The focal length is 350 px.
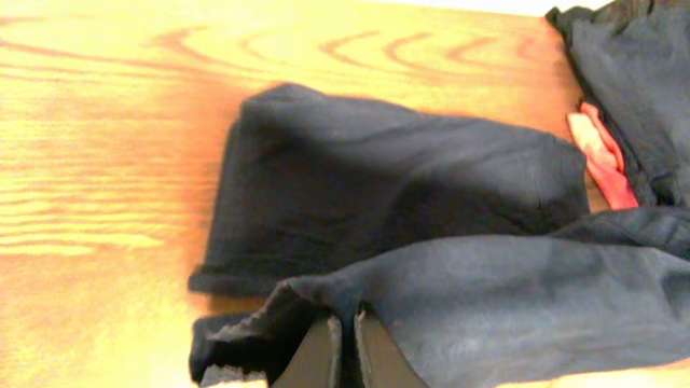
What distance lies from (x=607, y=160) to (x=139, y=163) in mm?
631

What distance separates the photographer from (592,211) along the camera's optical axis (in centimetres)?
49.9

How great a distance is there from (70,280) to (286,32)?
0.376 meters

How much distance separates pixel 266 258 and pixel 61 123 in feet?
0.841

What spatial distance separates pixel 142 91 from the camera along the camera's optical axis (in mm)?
395

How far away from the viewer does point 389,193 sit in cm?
42.1

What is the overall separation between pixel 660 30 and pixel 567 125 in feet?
0.870

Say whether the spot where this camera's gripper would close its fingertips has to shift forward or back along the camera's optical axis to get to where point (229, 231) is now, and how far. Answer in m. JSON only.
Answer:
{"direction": "forward", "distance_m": 0.272}

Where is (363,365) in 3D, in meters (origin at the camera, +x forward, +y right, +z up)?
(0.063, 0.003, -0.031)

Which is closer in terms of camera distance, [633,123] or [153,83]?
[153,83]

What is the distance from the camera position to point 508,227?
17.63 inches

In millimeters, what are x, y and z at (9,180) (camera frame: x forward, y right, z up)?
(332, -324, 14)

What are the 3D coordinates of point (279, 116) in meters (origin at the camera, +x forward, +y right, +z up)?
(0.412, -0.080, 0.092)

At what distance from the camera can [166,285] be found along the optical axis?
336mm

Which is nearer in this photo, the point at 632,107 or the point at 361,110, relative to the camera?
the point at 361,110

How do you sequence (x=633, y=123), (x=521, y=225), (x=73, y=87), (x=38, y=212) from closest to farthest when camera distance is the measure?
1. (x=38, y=212)
2. (x=73, y=87)
3. (x=521, y=225)
4. (x=633, y=123)

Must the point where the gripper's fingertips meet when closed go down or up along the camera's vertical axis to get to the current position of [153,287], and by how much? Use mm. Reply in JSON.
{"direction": "down", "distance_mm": 54}

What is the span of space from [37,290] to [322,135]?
313 millimetres

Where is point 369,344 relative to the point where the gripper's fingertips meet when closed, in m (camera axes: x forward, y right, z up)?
(-0.025, 0.005, 0.004)

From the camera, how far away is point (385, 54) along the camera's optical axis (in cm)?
50.2

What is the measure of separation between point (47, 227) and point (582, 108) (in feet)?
2.336

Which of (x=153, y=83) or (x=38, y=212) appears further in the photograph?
(x=153, y=83)

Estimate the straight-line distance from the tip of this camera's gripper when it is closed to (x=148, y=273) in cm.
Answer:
30.9

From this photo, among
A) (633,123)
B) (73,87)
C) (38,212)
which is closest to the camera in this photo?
(38,212)

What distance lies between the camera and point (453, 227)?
429 mm

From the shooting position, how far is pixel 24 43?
0.380 metres

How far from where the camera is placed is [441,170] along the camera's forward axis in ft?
1.471
